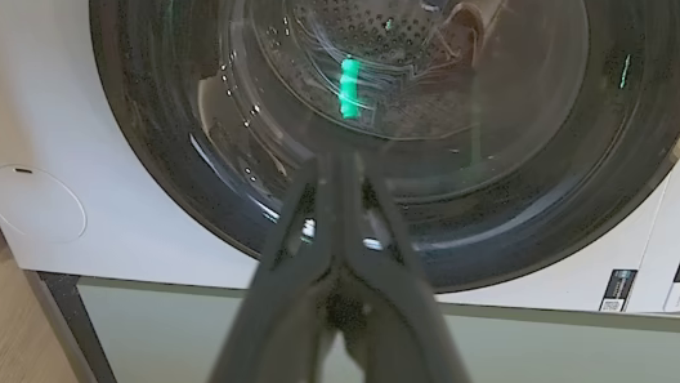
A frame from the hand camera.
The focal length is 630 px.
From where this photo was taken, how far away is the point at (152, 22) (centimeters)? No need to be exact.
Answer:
about 48 centimeters
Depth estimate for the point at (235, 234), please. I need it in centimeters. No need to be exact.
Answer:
about 61 centimeters
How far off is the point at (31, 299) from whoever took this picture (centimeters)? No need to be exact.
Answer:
about 87 centimeters
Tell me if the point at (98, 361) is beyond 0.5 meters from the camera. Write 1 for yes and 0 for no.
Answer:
1
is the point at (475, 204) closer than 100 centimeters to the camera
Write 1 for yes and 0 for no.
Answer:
1
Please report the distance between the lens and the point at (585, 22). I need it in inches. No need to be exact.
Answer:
about 18 inches
